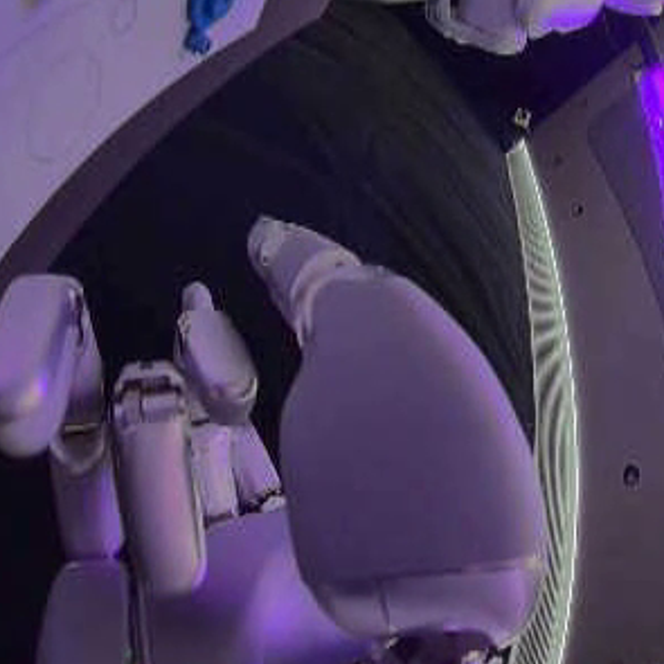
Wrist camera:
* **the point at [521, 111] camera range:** 235.8 cm
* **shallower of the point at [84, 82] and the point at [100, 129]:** the point at [84, 82]
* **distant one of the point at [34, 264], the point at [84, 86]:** the point at [34, 264]
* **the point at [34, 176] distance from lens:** 12.5 cm
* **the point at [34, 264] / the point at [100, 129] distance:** 10.9 cm
